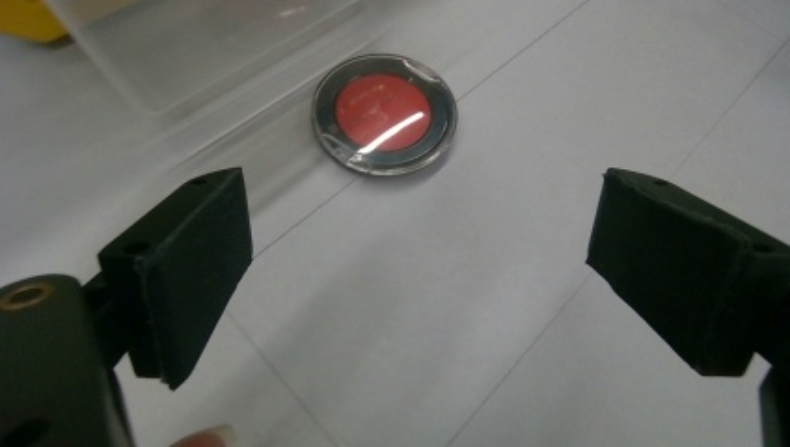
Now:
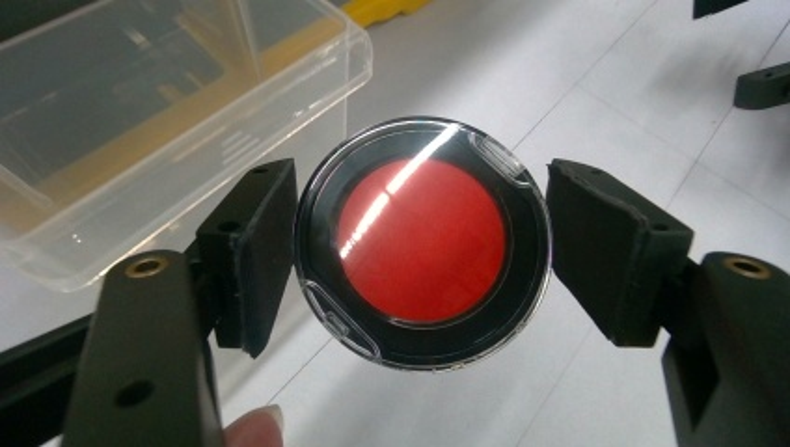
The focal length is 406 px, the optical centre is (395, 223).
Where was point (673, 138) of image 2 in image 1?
[758, 19]
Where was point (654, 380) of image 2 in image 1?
hidden
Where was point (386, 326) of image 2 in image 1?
moved
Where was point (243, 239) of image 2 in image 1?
on the gripper
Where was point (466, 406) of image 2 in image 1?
[501, 266]
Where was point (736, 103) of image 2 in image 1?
out of view
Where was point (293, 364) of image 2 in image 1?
[304, 204]
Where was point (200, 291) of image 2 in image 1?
on the gripper
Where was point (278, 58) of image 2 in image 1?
out of view
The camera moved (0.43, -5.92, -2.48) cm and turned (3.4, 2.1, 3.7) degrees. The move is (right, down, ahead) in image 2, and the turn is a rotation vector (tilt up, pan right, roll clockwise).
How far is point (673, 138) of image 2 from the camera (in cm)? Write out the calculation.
In image 1: (758, 19)
Lens distortion: small
With the camera's turn undone = (758, 19) rotated by (-3.4, -2.1, -3.7) degrees = (710, 33)
Shift in y = 33 − 138 = -105 px
Pixels from centre = 33 − 223 = -190 px
Depth = (focal length × move down − pixels from centre × move ahead) / shift = (406 × (-5.92) − (-190) × (-2.48)) / (-105) = (-2403.52 − 471.2) / (-105) = -2874.72 / (-105) = 27.4 cm
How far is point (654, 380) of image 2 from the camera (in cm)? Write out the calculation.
In image 1: hidden, so can't triangulate
Depth by eye ≈ 19.6 cm
